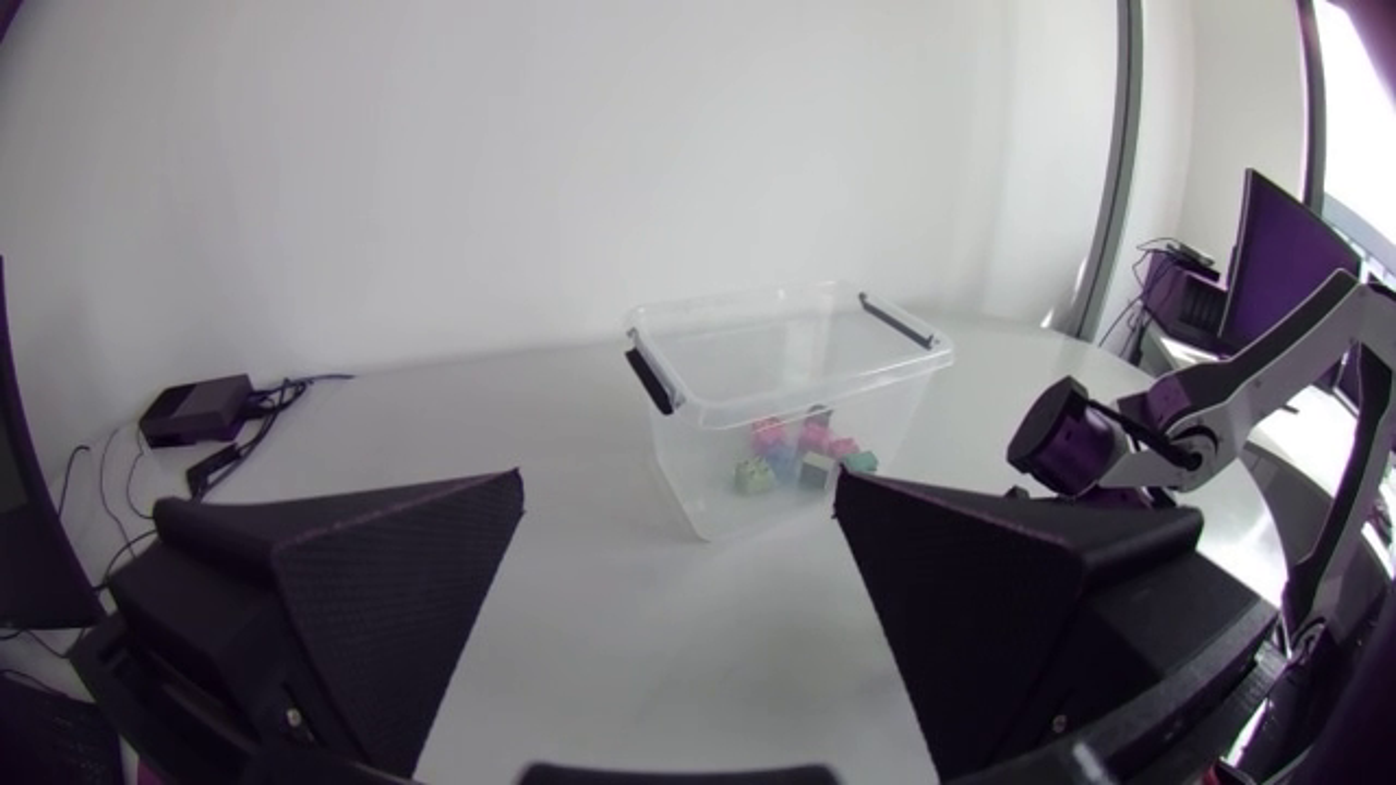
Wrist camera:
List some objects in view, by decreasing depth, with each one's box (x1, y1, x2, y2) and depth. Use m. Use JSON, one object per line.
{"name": "colorful toy block", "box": [798, 451, 838, 491], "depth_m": 0.455}
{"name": "colorful toy block", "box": [735, 458, 777, 495], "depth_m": 0.419}
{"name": "colorful toy block", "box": [763, 443, 801, 484], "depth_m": 0.417}
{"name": "colorful toy block", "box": [798, 421, 831, 454], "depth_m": 0.413}
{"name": "colorful toy block", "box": [753, 419, 785, 456], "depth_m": 0.390}
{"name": "clear plastic storage box", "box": [628, 281, 953, 539], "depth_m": 0.355}

